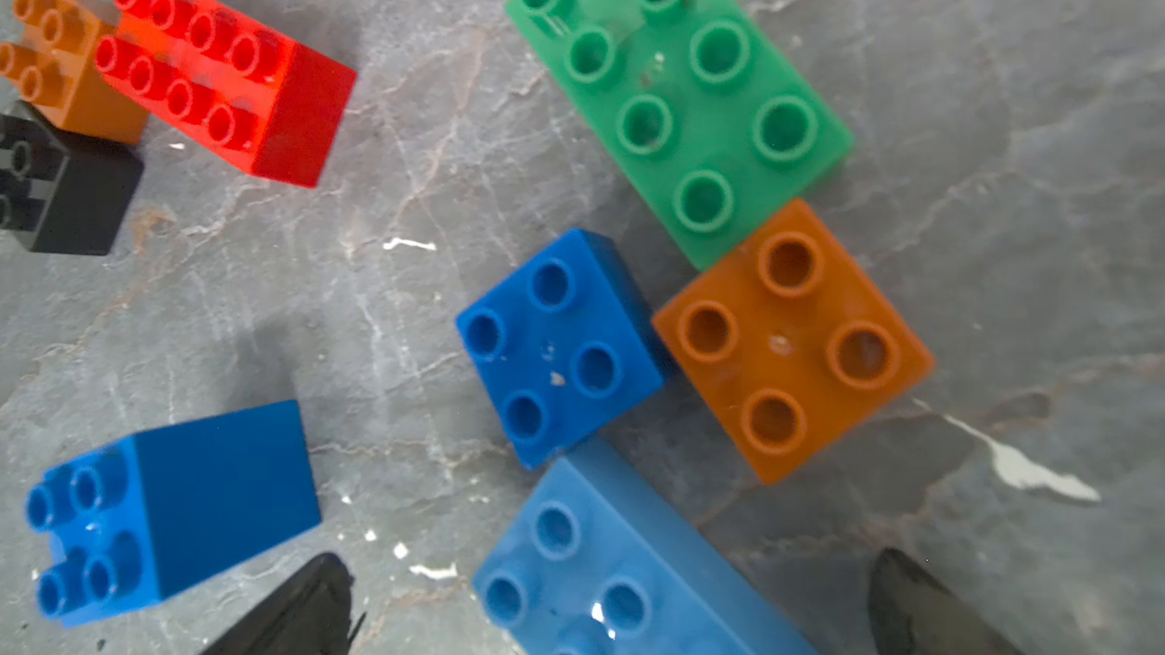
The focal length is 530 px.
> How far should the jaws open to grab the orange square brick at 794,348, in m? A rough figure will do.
0.03m, roughly.
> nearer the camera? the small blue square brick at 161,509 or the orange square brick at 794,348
The orange square brick.
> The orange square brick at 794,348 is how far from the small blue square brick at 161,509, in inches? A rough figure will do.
Somewhere around 5in.
